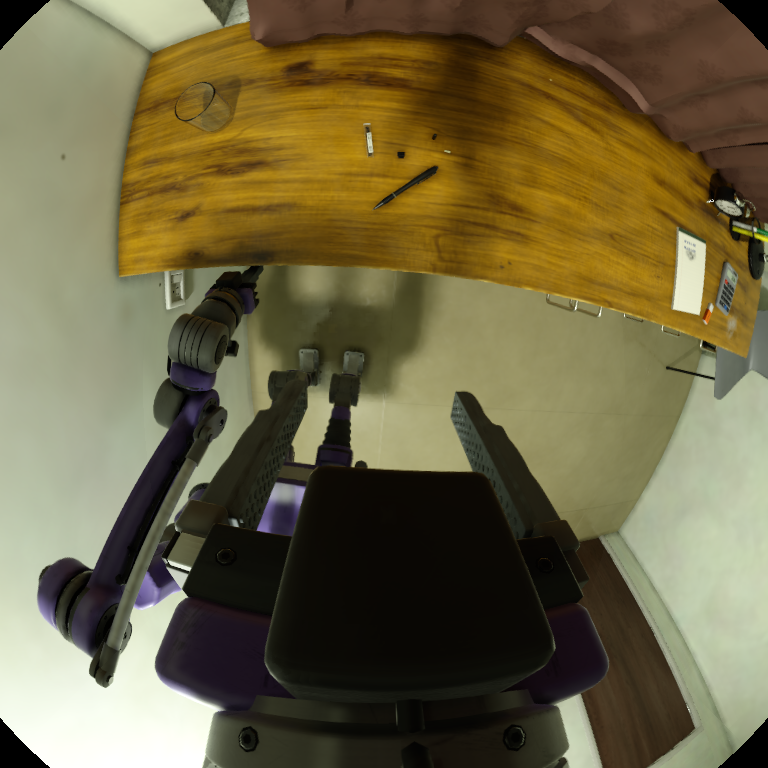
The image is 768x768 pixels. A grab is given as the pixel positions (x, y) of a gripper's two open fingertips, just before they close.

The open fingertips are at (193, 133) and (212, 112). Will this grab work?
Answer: No

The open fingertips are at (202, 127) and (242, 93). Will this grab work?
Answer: No

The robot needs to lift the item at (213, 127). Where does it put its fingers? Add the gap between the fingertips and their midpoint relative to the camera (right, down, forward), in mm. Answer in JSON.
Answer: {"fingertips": [[192, 131], [228, 97]], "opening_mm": 85, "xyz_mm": [-293, -454, 312]}

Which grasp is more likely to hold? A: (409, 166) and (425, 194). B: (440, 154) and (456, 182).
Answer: A

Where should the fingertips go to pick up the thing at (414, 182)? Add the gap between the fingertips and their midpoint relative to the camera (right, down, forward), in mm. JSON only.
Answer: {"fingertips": [[407, 172], [416, 195]], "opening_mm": 44, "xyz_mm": [46, -332, 433]}

